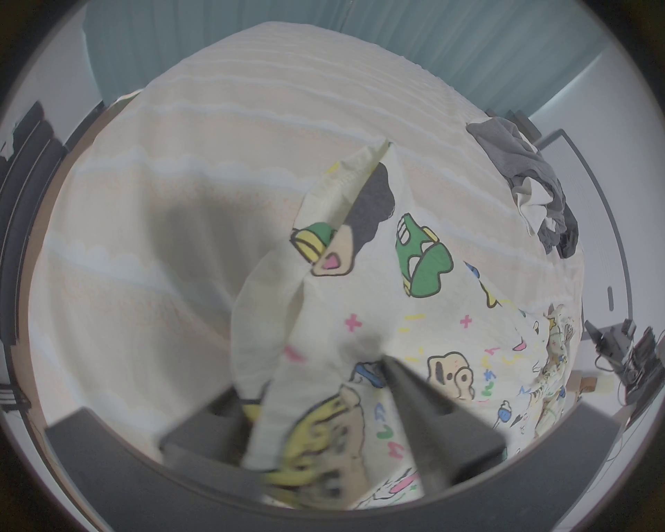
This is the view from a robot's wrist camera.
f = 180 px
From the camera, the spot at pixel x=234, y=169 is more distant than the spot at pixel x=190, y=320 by 0.028 meters.
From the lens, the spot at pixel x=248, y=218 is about 0.092 meters away.
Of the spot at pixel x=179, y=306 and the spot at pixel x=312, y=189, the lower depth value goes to the spot at pixel x=179, y=306.
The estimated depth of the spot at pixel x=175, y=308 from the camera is 0.068 meters.
